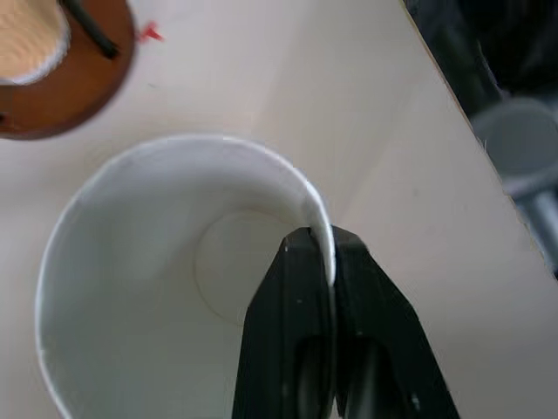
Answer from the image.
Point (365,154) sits 17 centimetres from the camera.
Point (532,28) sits 29 centimetres from the camera.
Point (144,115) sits 18 centimetres from the camera.
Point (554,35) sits 28 centimetres from the camera.
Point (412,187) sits 17 centimetres from the camera.
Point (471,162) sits 17 centimetres from the camera.
